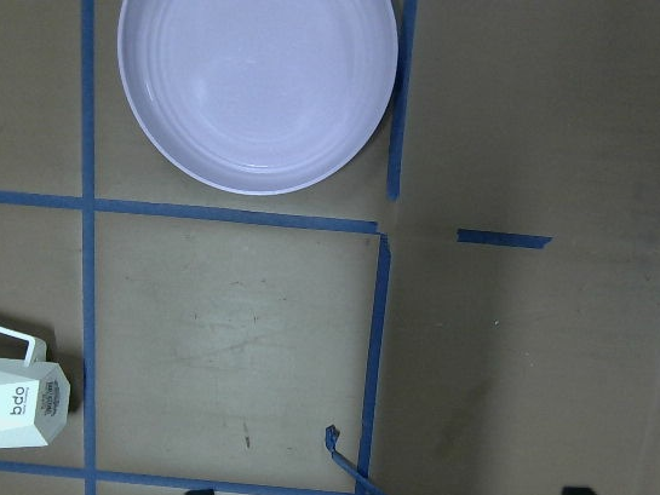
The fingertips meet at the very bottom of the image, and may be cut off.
The alignment correction needed for the plate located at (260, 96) in the gripper's frame is 78 millimetres to the left and 177 millimetres up.
Ignoring sideways offset, the plate is ahead of the fingertips along the tool axis by 280 millimetres.
